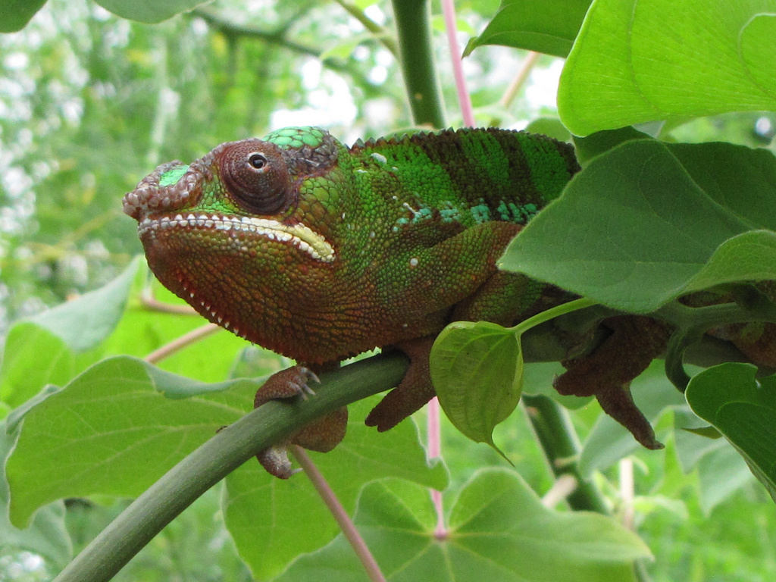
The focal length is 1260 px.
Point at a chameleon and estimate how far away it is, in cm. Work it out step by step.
Position in the image: (348, 248)
Edges: (151, 267), (561, 189)
Size in pixels = √((561 − 151)² + (267 − 189)²) = 417 px
Real size ≈ 9.2 cm
Depth = focal length × real size / size in pixels = 1260 × 9.2 / 417 = 27.8 cm
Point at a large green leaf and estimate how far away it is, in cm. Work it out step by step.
Position in the image: (116, 431)
Edges: (8, 474), (260, 383)
Size in pixels = √((260 − 8)² + (474 − 383)²) = 268 px
Real size ≈ 6.4 cm
Depth = focal length × real size / size in pixels = 1260 × 6.4 / 268 = 30.1 cm
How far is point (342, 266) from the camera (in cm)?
27.6
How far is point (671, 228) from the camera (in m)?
0.231
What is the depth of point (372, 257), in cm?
28.2
